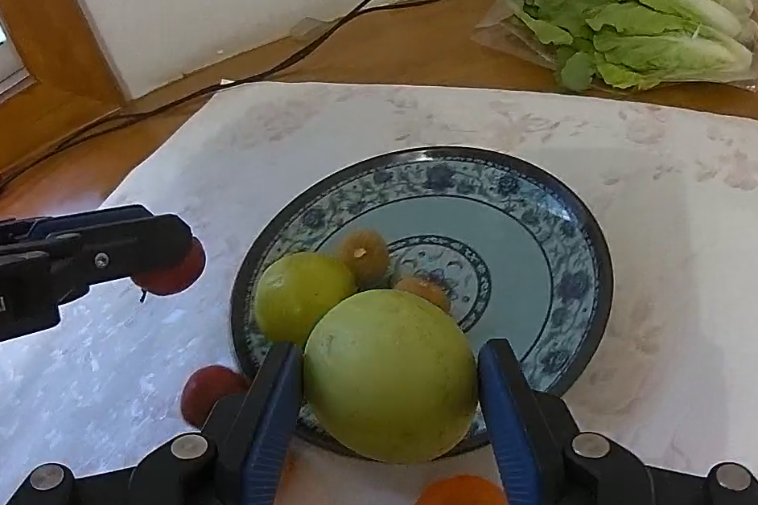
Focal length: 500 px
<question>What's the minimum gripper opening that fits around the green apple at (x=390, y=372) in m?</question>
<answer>0.041 m.</answer>
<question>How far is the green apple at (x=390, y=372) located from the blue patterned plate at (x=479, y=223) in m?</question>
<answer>0.156 m.</answer>
